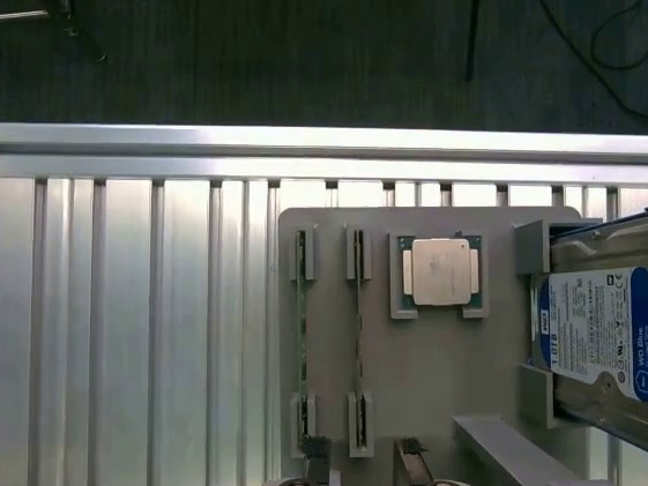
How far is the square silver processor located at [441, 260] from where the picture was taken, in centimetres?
29.4 centimetres
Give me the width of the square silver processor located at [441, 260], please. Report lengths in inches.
1.5 inches
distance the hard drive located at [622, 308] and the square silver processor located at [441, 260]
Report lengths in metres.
0.110 metres
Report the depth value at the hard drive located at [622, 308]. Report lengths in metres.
0.210 metres
